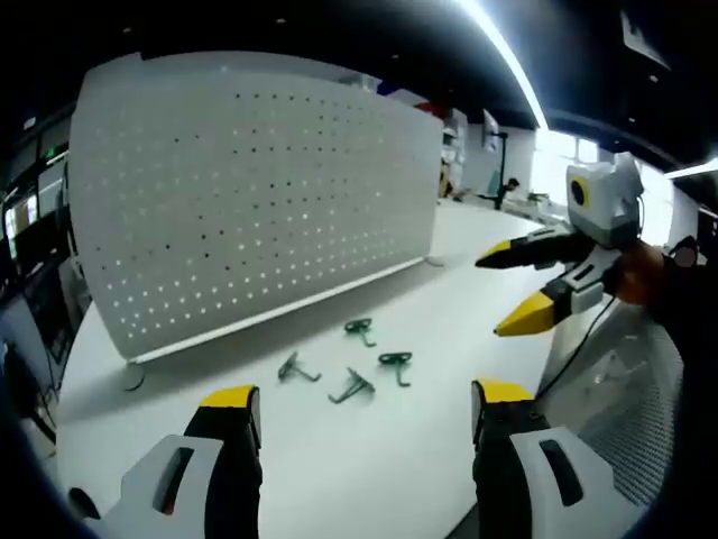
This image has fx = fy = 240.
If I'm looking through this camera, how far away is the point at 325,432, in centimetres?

19.8 centimetres

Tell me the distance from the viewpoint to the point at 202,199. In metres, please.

0.236 metres

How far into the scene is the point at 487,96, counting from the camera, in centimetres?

302.9 centimetres

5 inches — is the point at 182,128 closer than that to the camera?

no

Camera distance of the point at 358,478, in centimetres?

15.4 centimetres

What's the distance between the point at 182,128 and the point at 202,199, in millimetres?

98 millimetres

